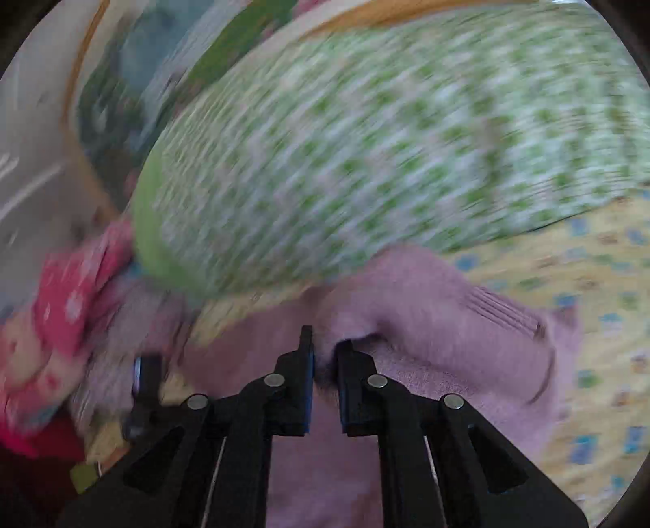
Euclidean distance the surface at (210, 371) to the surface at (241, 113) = 48 centimeters
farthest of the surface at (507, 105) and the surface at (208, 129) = the surface at (208, 129)
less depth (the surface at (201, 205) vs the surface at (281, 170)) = the surface at (281, 170)
